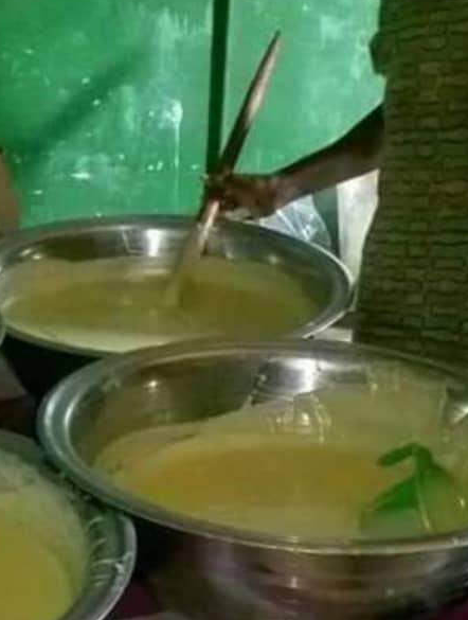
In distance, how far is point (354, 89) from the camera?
2630mm

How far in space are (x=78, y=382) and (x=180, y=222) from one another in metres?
0.68

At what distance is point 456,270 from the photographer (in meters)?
1.69

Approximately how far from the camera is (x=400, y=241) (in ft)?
5.68

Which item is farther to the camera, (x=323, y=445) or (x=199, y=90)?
(x=199, y=90)

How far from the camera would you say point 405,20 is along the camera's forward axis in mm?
1685

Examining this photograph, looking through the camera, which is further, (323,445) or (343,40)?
(343,40)

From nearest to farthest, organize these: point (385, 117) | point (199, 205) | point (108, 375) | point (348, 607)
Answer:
point (348, 607) < point (108, 375) < point (385, 117) < point (199, 205)

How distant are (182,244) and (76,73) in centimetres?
53

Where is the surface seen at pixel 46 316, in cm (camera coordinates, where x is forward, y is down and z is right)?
(180, 1, -25)

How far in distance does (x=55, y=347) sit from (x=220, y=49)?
1.13 m

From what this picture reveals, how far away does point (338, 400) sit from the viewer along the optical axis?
1.49m

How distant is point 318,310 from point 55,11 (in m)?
0.87

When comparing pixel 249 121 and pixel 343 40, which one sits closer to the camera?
pixel 249 121

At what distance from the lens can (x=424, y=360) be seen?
147cm

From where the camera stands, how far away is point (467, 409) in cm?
142

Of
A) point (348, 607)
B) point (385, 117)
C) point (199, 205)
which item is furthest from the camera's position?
point (199, 205)

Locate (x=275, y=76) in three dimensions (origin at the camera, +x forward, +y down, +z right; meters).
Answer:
(2.57, -0.45, 0.08)

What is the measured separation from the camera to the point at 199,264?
6.48 ft

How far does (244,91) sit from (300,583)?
1.56 metres

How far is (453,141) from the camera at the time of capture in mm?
1656

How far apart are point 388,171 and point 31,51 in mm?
838

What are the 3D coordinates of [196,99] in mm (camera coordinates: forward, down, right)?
(2487, -394, -70)
